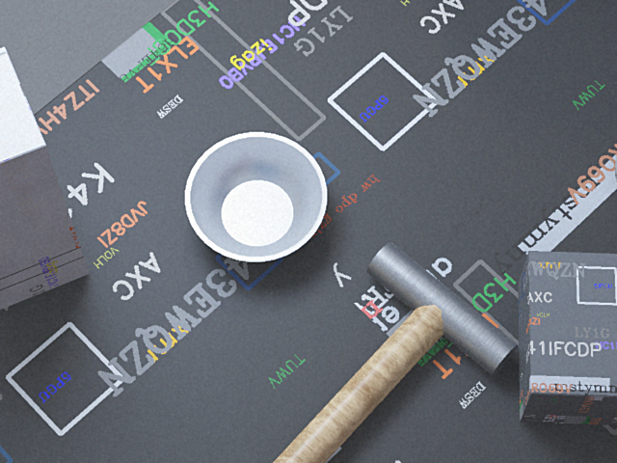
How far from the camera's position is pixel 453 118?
1.164 meters

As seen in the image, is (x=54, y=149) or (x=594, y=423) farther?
(x=54, y=149)

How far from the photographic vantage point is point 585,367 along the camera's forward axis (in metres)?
1.025

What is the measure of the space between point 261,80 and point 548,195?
0.221 m

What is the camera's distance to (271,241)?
112.3 centimetres

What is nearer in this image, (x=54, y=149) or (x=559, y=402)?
(x=559, y=402)

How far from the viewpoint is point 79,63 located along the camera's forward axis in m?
2.094

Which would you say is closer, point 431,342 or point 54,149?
point 431,342

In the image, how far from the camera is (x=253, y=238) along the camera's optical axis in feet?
3.686

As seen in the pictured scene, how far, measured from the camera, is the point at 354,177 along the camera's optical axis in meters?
1.146

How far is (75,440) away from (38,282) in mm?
109

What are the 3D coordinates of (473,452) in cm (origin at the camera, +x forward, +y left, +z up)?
(106.7, -10.8, -14.5)

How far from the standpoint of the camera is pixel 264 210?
1.132 m

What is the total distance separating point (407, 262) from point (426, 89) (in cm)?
14.8

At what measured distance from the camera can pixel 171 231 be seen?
3.708 ft

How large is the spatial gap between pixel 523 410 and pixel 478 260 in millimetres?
119

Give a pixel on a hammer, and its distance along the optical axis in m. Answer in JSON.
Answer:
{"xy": [400, 352], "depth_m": 1.068}

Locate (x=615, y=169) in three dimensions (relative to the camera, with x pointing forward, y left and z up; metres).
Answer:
(1.140, -0.215, 0.043)
